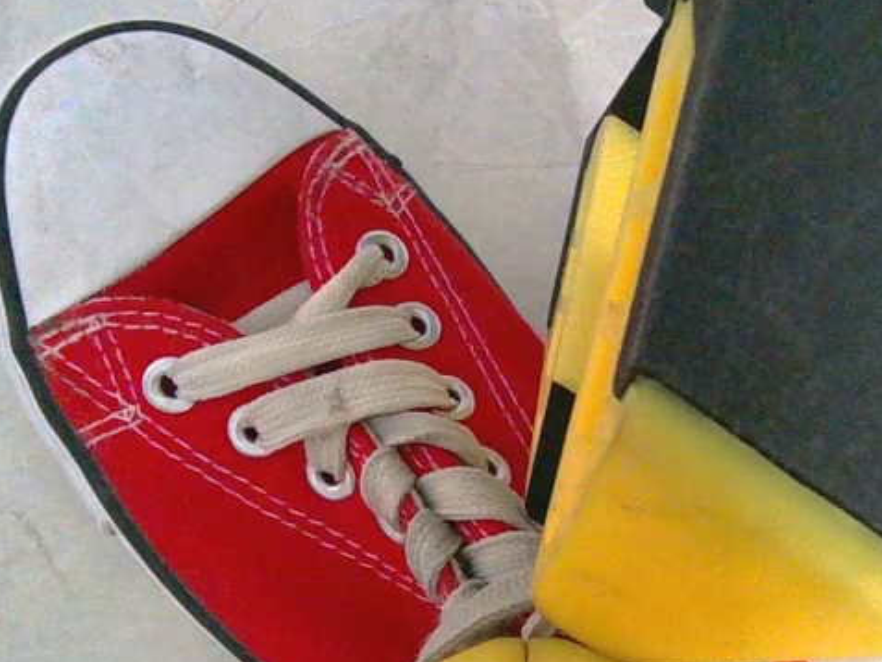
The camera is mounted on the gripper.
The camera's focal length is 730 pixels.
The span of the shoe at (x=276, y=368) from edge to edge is 3.3 in.
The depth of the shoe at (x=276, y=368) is 4.9 in.
